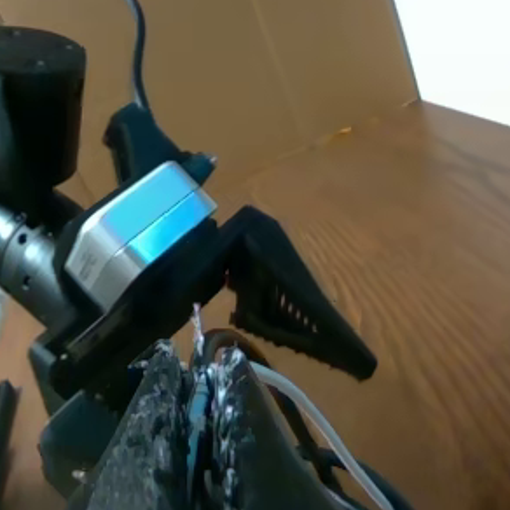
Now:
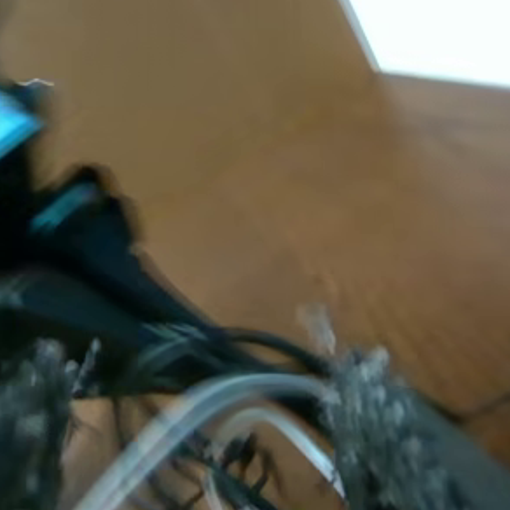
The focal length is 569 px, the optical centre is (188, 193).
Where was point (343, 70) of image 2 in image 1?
[386, 94]
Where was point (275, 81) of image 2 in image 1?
[316, 94]
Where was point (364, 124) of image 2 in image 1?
[402, 153]
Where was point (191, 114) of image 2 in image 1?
[228, 114]
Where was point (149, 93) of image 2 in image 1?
[190, 87]
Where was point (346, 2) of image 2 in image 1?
[401, 26]
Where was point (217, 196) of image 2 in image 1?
[242, 201]
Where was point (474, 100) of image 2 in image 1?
out of view
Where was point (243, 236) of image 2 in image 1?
hidden
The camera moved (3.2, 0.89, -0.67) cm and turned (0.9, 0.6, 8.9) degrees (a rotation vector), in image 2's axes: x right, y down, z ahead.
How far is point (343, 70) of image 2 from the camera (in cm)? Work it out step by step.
Match in image 1: (386, 94)
Lens distortion: small
Without the rotation = (386, 94) rotated by (-0.9, -0.6, -8.9) degrees = (362, 75)
Disparity in x = 362 - 343 = 19 px
Pixels from centre = 362 - 188 = 174 px
Depth = (focal length * move right - pixels from centre * move ahead) / disparity = (569 * 3.2 - 174 * (-0.67)) / 19 = (1820.8 - (-116.58)) / 19 = 1937.38 / 19 = 102.0 cm
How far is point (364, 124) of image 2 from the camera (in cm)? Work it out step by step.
Match in image 1: (402, 153)
Lens distortion: small
Without the rotation = (402, 153) rotated by (-0.9, -0.6, -8.9) degrees = (387, 130)
Disparity in x = 387 - 364 = 23 px
Pixels from centre = 387 - 188 = 199 px
Depth = (focal length * move right - pixels from centre * move ahead) / disparity = (569 * 3.2 - 199 * (-0.67)) / 23 = (1820.8 - (-133.33)) / 23 = 1954.13 / 23 = 85.0 cm
